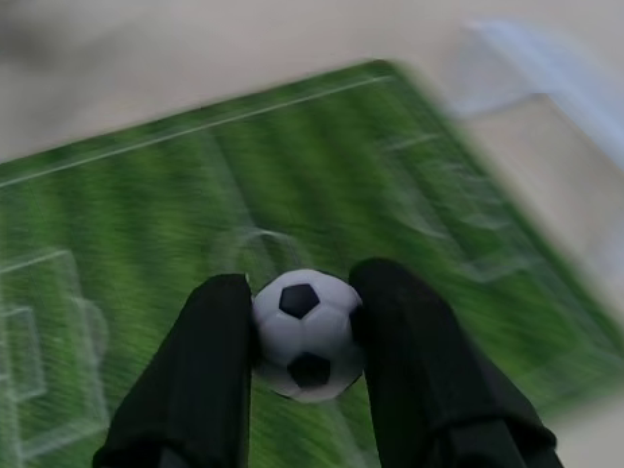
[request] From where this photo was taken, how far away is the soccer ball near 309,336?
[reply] roughly 8.4 cm
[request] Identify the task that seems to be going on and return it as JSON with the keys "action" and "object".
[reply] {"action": "holding or moving with a gripper", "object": "small ball"}
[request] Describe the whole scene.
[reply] Two dark gripper fingers hold a small black and white soccer ball above a green mat printed like a soccer pitch. The mat lies on a pale surface, and a blurry whitish-blue object is at the upper right. The background is blurred, as if the camera were moving.
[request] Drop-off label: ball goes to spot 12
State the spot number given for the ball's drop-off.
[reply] The ball's drop-off is spot 12.
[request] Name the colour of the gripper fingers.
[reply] Black
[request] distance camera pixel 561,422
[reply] roughly 17.7 cm
